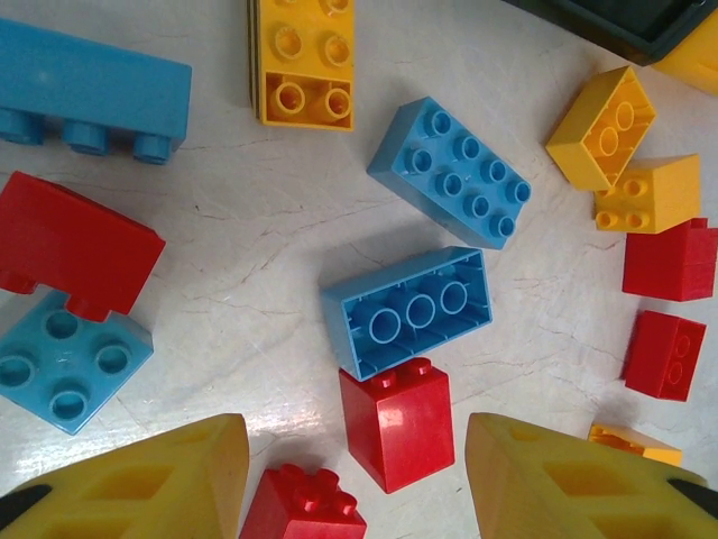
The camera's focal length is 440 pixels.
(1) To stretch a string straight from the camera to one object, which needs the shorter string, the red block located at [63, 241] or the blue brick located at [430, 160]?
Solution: the red block
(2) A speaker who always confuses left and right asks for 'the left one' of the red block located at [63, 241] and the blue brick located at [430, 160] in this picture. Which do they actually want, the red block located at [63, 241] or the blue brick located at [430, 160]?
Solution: the blue brick
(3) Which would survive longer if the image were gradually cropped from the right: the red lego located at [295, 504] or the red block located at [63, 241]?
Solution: the red block
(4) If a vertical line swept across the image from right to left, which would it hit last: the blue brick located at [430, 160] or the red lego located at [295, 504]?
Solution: the red lego
